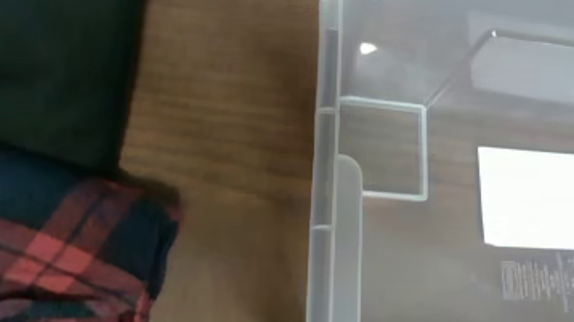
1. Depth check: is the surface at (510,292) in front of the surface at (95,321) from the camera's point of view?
No
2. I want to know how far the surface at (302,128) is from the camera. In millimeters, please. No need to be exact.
About 360mm
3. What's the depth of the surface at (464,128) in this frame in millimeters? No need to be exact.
About 366mm
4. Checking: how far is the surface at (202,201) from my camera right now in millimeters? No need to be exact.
About 338mm
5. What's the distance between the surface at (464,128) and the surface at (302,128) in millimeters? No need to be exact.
About 117mm
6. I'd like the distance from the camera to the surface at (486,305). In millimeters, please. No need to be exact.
About 328mm
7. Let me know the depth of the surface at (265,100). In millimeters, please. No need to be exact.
About 365mm
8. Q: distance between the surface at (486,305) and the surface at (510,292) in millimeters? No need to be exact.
About 20mm
